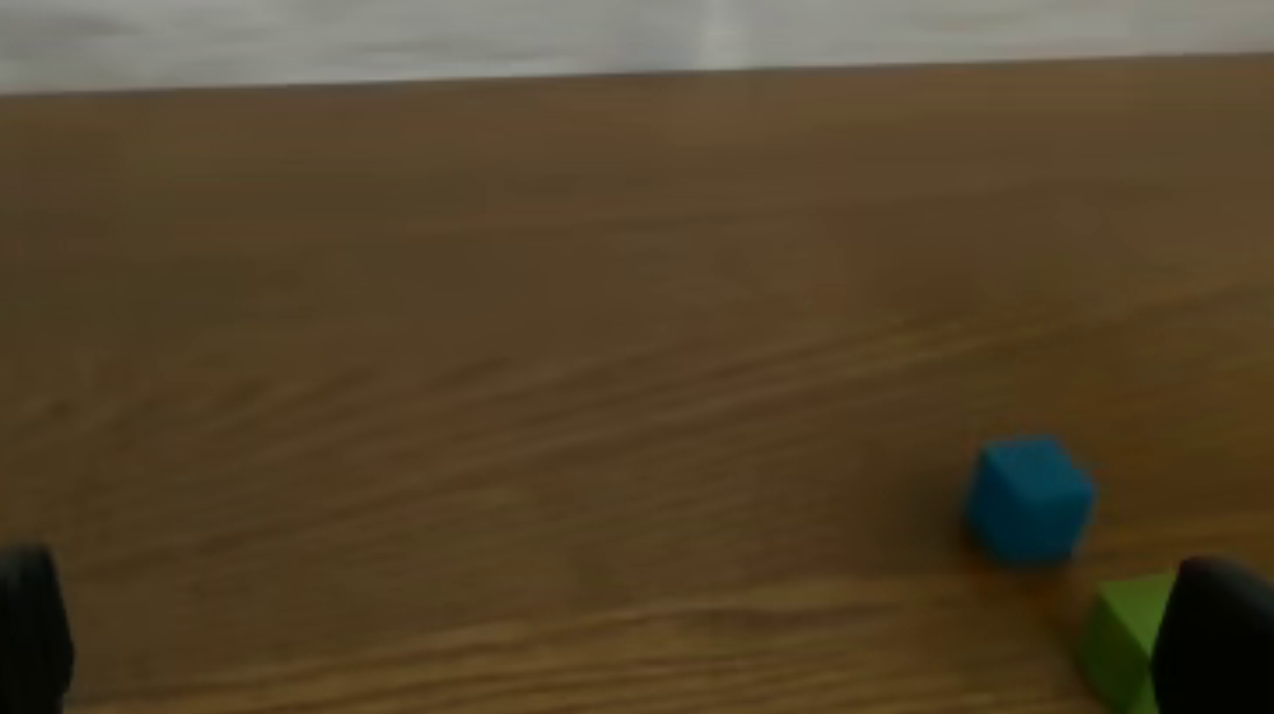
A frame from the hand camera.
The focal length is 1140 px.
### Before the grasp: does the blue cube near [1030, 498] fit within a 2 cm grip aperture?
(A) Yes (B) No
(B)

